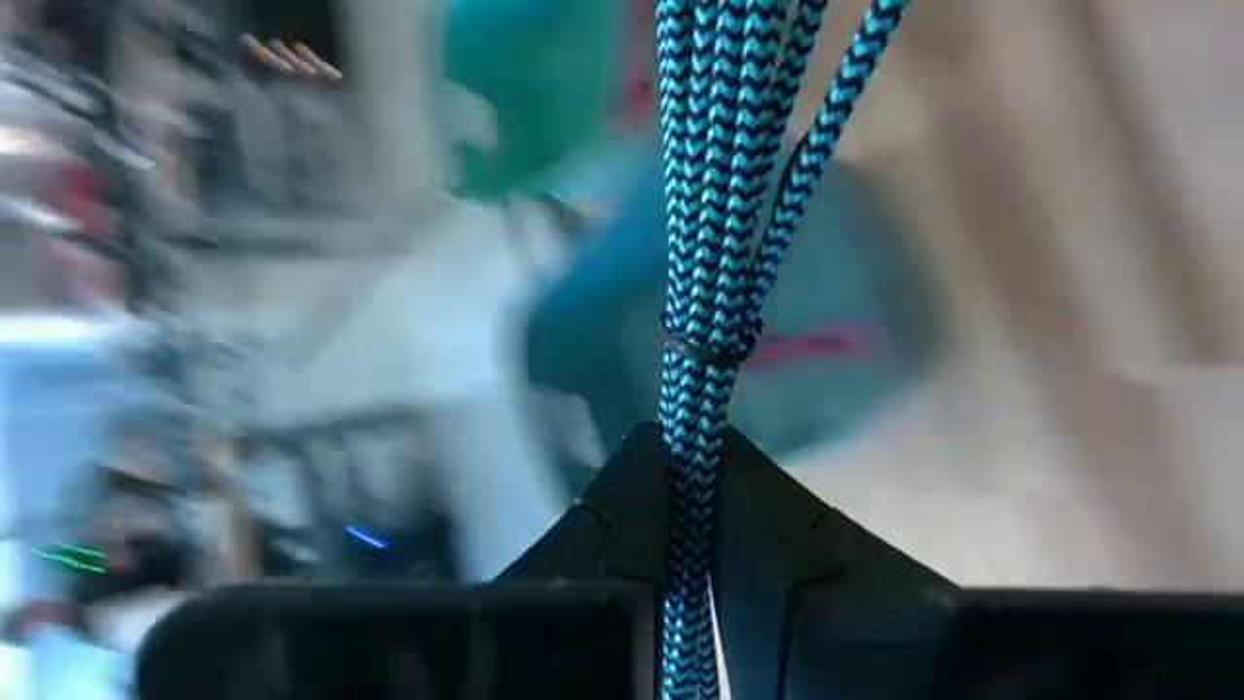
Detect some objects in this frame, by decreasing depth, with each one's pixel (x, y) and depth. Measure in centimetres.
1. green plastic object: [547, 70]; 57.5 cm
2. teal bag: [595, 337]; 51.4 cm

